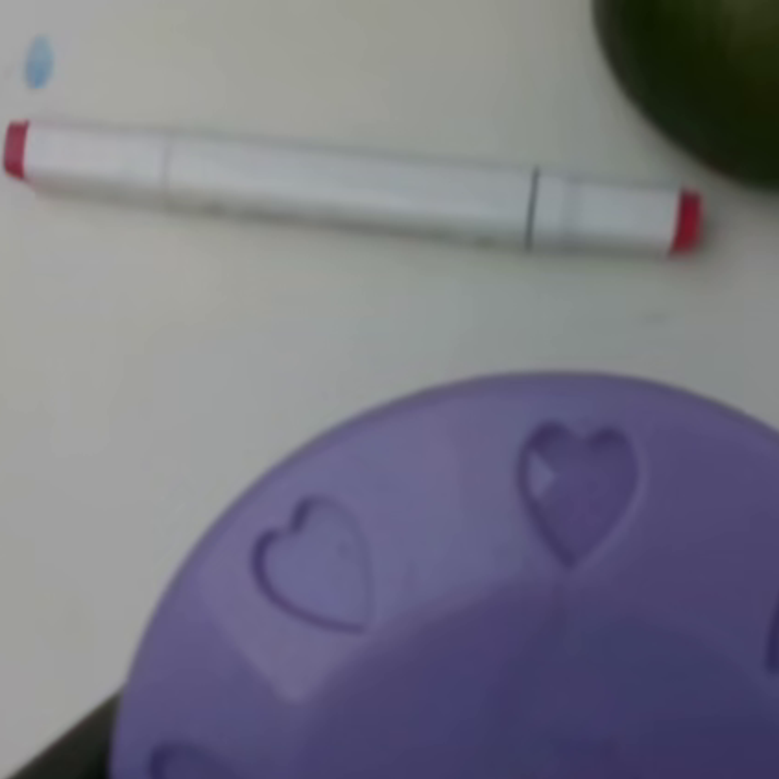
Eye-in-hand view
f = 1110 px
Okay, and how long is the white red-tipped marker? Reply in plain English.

Taking its longest dimension, the white red-tipped marker measures about 15.3cm.

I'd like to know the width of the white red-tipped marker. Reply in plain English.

Width-wise, the white red-tipped marker comes in at 1.6cm.

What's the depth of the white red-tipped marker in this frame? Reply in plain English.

The range from the camera to the white red-tipped marker is 24.3cm.

